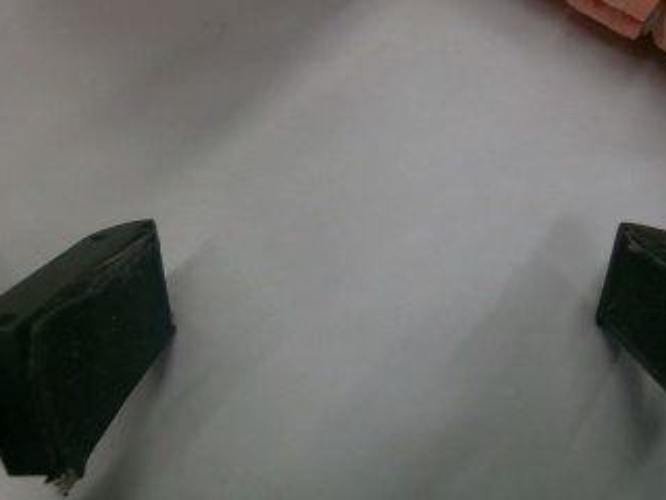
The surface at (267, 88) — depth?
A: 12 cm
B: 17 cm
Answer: A
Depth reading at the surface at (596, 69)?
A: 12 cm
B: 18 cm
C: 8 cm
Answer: A
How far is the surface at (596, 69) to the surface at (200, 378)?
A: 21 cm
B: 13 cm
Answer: B
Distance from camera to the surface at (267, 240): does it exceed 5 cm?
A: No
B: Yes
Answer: B
